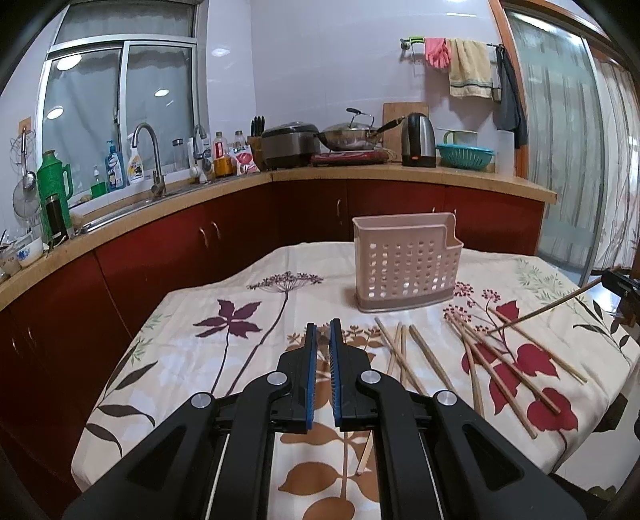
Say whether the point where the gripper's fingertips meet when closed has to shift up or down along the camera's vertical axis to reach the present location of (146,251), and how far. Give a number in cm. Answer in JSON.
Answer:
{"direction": "up", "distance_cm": 8.7}

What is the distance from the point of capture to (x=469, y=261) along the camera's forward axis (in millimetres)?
541

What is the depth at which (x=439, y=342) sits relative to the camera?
317mm

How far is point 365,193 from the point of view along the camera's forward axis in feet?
2.805

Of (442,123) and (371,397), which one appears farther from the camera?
(442,123)

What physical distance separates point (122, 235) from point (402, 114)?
1.355 m

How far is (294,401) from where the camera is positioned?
68 mm

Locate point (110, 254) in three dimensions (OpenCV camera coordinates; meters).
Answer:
(-0.574, -0.039, 0.482)

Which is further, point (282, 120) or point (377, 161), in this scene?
point (282, 120)

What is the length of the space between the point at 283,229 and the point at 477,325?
943 mm

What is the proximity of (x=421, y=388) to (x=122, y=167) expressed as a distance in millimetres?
1407

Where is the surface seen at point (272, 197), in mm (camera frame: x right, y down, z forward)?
(-221, -321, 1063)

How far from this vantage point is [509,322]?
31.9 centimetres

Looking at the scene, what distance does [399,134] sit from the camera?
43.60 inches

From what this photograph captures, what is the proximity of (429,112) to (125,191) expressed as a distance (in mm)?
1616

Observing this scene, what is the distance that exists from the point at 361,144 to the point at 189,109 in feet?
3.922

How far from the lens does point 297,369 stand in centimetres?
8.3

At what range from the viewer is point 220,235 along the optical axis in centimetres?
83.3

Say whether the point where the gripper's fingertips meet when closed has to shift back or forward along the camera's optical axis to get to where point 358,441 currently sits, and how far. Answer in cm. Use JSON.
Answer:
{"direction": "forward", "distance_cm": 7.3}

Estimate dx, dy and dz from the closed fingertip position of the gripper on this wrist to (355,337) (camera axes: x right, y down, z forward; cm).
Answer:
(5.0, 6.7, 21.8)

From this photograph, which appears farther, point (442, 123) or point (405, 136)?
point (442, 123)

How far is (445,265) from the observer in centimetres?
37.2

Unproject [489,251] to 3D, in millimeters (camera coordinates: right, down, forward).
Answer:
(588, -59, 714)

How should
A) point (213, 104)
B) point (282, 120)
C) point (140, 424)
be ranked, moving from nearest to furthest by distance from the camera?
point (140, 424), point (213, 104), point (282, 120)

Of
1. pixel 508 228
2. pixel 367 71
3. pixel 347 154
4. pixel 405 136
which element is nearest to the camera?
pixel 508 228

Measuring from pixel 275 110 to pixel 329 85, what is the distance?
450 mm

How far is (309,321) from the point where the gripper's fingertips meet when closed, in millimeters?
265
